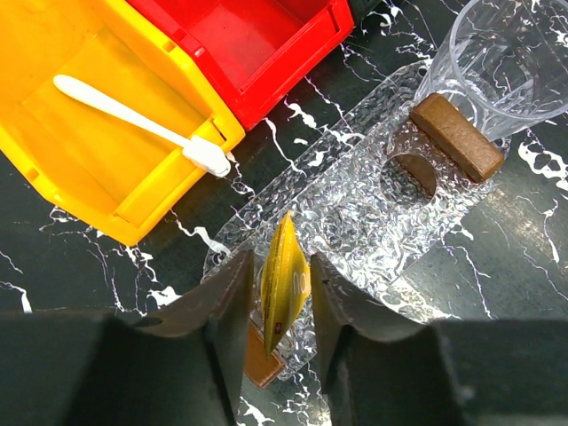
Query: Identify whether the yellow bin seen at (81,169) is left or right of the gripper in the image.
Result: left
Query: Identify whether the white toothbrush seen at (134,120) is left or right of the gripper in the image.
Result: left
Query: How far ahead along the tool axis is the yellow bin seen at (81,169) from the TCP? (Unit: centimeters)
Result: approx. 12.3cm
